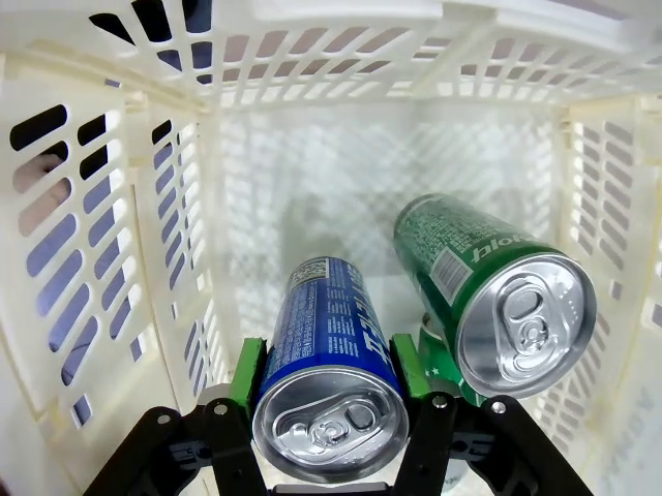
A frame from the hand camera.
the blue drink can at pixel <322, 342> vs the point at <478, 461> farther:
The blue drink can at pixel <322, 342>.
range to the basket walls at pixel <104, 217>:
0.114 metres.
closer to viewer the point at <104, 37> vs the green can at pixel <497, 300>:
The point at <104, 37>.
sensor-to-point at <585, 318> distance:
0.103 metres.
depth to the point at <348, 18>:
0.084 metres.
depth of the point at <232, 276>:
0.238 metres.
the blue drink can at pixel <322, 342> distance from the green can at pixel <497, 300>:
0.057 metres.
the point at <613, 94> distance from viewpoint:
0.139 metres.
